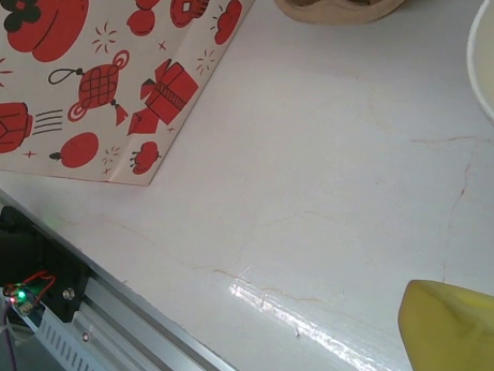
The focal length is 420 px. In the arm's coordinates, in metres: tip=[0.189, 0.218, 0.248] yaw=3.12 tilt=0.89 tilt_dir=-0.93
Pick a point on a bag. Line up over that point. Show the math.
Bag: pixel (54, 32)
Spot straight below the gripper: (407, 257)
Error right in the picture ≈ -0.157 m
Error up in the picture ≈ 0.138 m
Picture right, in the arm's axes = (cos(yaw), sin(yaw)) = (cos(3.12), sin(3.12)) = (-1.000, 0.022)
Picture up, in the arm's axes = (-sin(yaw), cos(yaw)) = (-0.022, -1.000)
Move = error right × picture right + error up × picture up = -0.157 × (-1.000, 0.022) + 0.138 × (-0.022, -1.000) = (0.154, -0.141) m
Goal = tip + move = (0.189, 0.218) + (0.154, -0.141) = (0.343, 0.077) m
Length of the move = √(0.154² + (-0.141)²) = 0.209 m
Lined up before moving (within 0.02 m)? 0.209 ≥ 0.02, so no
